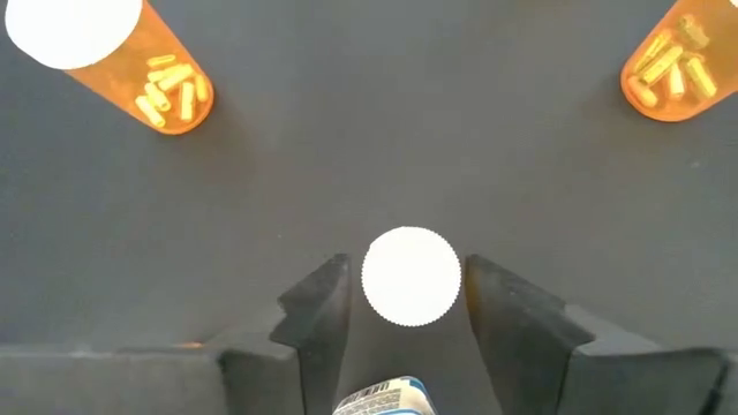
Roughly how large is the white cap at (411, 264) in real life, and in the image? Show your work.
Actual size: about 2.7 cm
Endpoints: (411, 227), (411, 326)
Size in pixels = 326 - 227 = 99 px
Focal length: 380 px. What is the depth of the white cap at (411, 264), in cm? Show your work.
Distance from the camera = focal length * actual size / size in pixels = 380 * 2.7 / 99 = 10.4 cm
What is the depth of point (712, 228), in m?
0.155
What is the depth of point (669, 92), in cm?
15.4
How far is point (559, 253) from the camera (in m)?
0.158
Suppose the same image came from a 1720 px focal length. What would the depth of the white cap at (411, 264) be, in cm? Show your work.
Distance from the camera = focal length * actual size / size in pixels = 1720 * 2.7 / 99 = 46.9 cm
